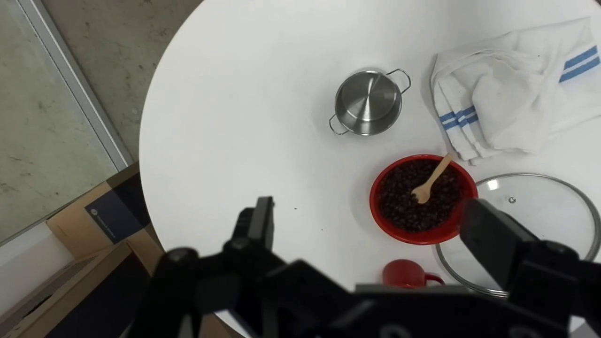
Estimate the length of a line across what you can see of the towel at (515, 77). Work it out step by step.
Real size ≈ 16.9 cm
Edges: (504, 35), (536, 152)
Size in the image = √((536 - 504)² + (152 - 35)²) = 121 px
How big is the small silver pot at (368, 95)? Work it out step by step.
Real size ≈ 10.0 cm
Edges: (335, 102), (402, 102)
Size in the image = 402 - 335 = 67 px
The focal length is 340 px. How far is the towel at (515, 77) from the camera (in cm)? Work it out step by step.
Depth = focal length · real size / size in the image = 340 · 16.9 / 121 = 47.5 cm
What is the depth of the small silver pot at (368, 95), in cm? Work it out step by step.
Depth = focal length · real size / size in the image = 340 · 10.0 / 67 = 50.7 cm
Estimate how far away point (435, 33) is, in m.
0.508
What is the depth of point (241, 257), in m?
0.107
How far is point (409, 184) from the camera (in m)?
0.554
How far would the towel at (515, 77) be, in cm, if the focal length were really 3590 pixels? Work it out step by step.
Depth = focal length · real size / size in the image = 3590 · 16.9 / 121 = 501.4 cm
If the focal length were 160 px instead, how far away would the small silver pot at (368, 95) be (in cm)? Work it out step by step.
Depth = focal length · real size / size in the image = 160 · 10.0 / 67 = 23.9 cm
